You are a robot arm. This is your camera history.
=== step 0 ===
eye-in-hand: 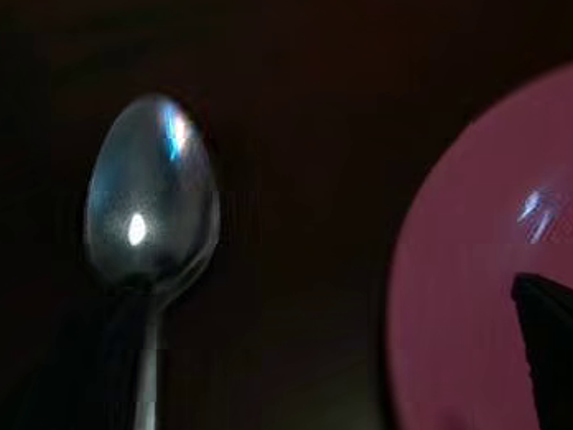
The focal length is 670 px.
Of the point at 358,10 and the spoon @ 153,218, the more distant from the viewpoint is the point at 358,10.
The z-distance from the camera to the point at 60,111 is 24.0 centimetres.
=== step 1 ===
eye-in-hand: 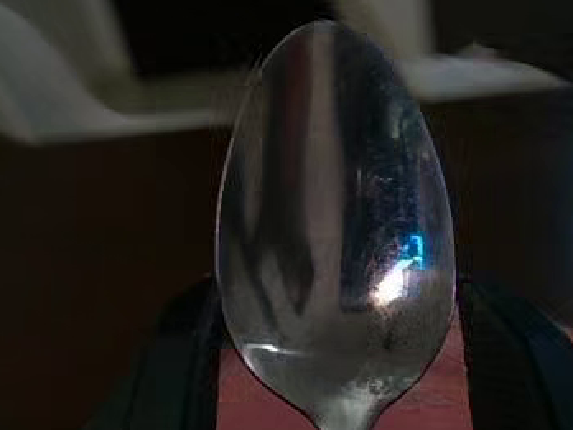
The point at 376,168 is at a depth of 11.4 centimetres.
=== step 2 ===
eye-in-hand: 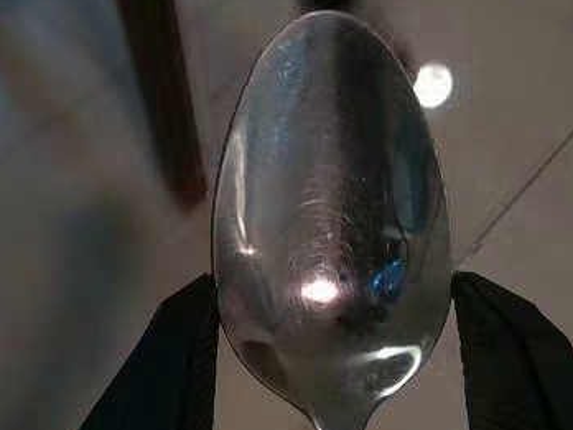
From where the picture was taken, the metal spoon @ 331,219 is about 10.9 centimetres away.
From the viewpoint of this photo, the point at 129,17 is 59.1 centimetres away.
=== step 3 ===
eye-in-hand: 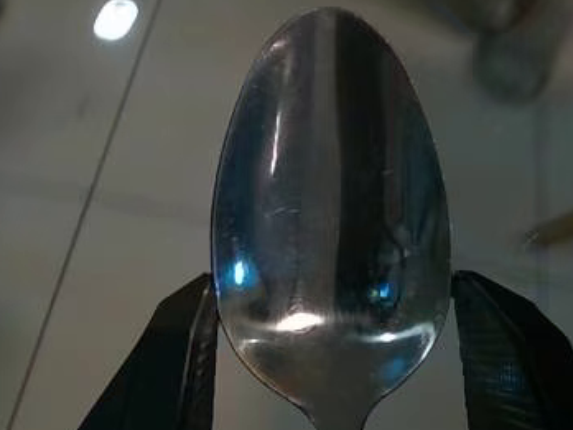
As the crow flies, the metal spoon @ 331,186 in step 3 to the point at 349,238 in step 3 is 0.9 centimetres.
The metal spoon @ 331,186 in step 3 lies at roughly 10.6 centimetres from the camera.
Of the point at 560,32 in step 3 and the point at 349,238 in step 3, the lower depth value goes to the point at 349,238 in step 3.
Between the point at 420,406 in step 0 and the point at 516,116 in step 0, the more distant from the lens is the point at 516,116 in step 0.
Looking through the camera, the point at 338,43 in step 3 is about 12.1 centimetres away.
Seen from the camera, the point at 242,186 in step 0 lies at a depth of 21.6 centimetres.
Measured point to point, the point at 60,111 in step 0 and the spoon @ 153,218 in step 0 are 8.1 centimetres apart.
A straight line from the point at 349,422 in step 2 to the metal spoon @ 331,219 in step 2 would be 3.3 centimetres long.
